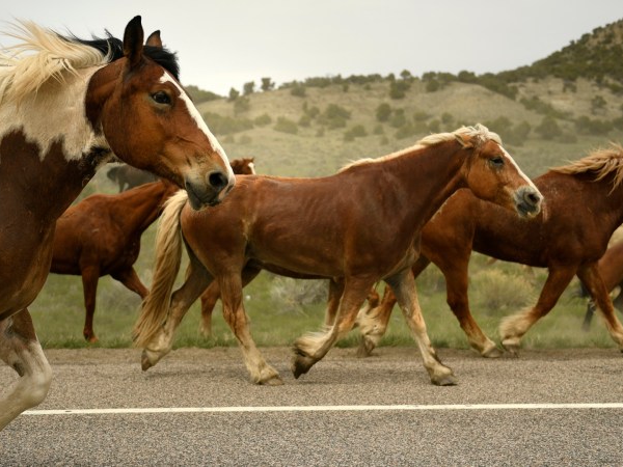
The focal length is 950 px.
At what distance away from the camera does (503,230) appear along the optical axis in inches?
431

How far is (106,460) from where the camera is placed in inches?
215

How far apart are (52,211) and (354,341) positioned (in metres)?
7.27

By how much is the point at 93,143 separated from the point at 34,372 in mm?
1209

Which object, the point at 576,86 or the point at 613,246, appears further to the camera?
the point at 576,86

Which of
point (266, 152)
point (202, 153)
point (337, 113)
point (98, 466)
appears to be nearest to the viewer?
point (202, 153)

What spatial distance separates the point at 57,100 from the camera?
15.2 ft

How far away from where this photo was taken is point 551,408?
7.08m

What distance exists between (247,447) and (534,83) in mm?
55228

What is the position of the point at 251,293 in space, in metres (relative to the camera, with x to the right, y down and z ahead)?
(-1.15, 1.15, 18.32)

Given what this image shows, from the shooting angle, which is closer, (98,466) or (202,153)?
(202,153)

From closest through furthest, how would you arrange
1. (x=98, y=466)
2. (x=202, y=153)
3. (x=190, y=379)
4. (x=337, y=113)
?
(x=202, y=153)
(x=98, y=466)
(x=190, y=379)
(x=337, y=113)

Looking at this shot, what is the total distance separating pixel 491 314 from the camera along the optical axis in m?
16.7

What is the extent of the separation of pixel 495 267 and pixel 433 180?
42.2ft

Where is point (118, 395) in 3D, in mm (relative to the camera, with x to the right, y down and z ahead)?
(-1564, 1320, 7685)

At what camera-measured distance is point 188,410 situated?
701cm

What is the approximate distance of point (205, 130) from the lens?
177 inches

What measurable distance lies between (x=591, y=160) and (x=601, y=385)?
399cm

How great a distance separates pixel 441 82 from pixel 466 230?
49.1 meters

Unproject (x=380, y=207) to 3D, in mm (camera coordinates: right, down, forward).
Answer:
(630, -242, 8712)

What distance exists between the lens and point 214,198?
4.37 metres

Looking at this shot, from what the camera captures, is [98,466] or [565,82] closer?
[98,466]

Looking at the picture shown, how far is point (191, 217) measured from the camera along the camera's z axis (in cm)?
904
